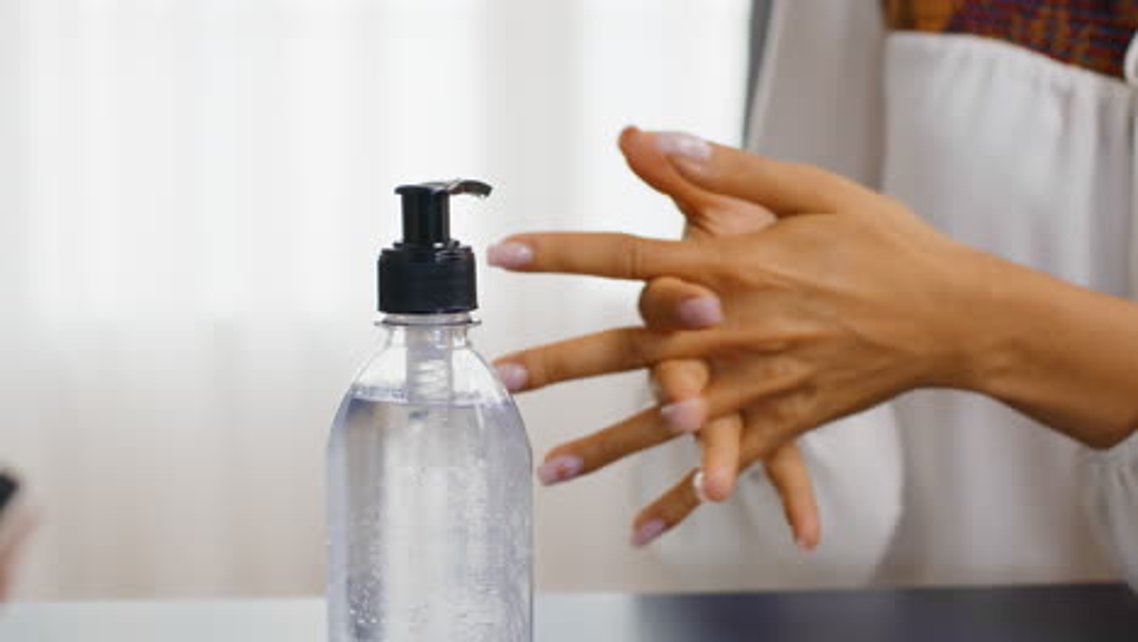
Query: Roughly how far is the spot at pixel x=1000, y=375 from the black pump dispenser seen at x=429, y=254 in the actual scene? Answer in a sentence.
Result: The actual distance between the spot at pixel x=1000, y=375 and the black pump dispenser seen at x=429, y=254 is close to 34.6 centimeters.
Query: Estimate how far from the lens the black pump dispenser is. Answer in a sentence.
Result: From where the picture was taken, the black pump dispenser is about 72.5 centimeters away.
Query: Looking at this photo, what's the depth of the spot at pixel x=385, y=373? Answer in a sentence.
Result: The camera sees the spot at pixel x=385, y=373 at a depth of 76.8 centimeters.
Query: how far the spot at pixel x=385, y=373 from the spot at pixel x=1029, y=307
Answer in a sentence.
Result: The spot at pixel x=385, y=373 and the spot at pixel x=1029, y=307 sit about 33.2 centimeters from each other.
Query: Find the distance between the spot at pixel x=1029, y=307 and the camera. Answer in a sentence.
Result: From the viewpoint of this photo, the spot at pixel x=1029, y=307 is 94.6 centimeters away.
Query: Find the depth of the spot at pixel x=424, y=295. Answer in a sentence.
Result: The camera sees the spot at pixel x=424, y=295 at a depth of 72.5 centimeters.
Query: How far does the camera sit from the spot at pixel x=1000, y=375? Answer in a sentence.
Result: The distance from the camera to the spot at pixel x=1000, y=375 comes out to 96.0 centimeters.
